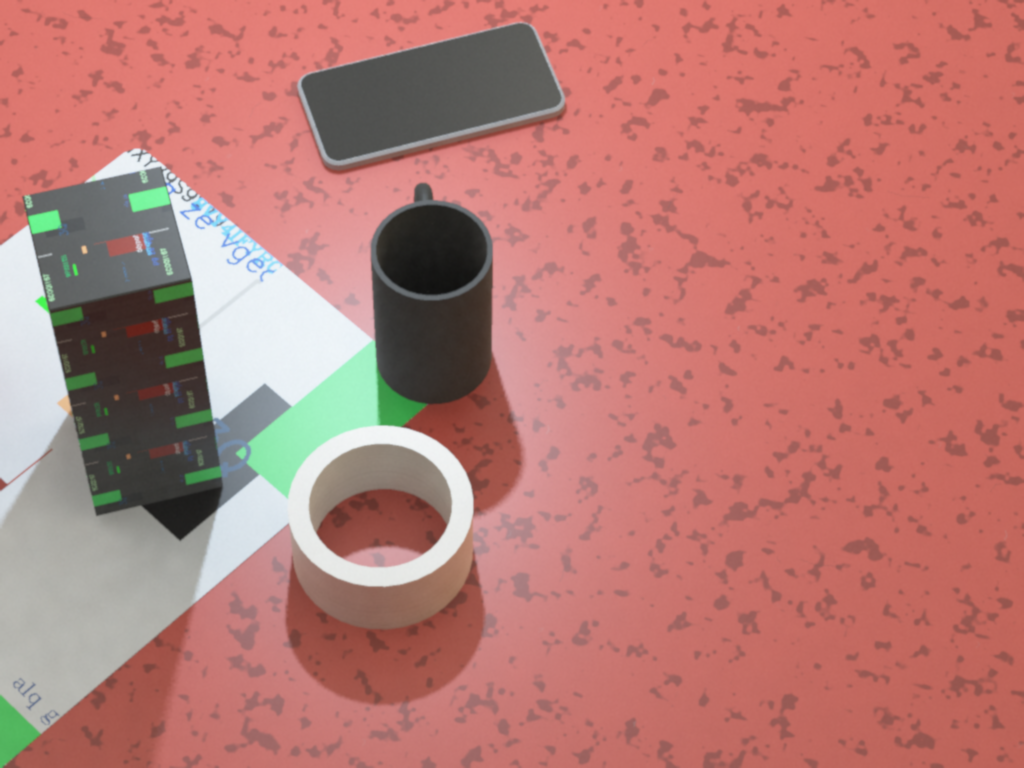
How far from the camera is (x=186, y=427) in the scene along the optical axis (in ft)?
4.716

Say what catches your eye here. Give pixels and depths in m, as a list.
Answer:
- phone (430, 95): 1.638 m

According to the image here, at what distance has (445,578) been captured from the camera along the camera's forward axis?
1.433 metres

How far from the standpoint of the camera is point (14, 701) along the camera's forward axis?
4.676 feet

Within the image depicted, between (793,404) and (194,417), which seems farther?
(793,404)

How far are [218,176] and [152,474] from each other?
0.227 m

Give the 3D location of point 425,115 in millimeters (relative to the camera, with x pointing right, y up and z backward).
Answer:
(-52, 161, -1630)

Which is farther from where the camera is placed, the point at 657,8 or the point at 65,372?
the point at 657,8

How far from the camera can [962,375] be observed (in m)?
1.544

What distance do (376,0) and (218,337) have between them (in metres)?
0.266

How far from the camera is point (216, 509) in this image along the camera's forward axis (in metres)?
1.489

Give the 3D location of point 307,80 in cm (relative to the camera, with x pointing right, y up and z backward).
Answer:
(-12.3, 18.3, -164.3)

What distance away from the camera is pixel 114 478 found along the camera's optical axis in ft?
4.786

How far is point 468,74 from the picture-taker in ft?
5.404

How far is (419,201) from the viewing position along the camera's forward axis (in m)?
1.476

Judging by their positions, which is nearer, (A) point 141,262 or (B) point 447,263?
(A) point 141,262

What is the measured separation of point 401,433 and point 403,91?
270 mm

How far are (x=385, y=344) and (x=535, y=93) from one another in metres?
0.224
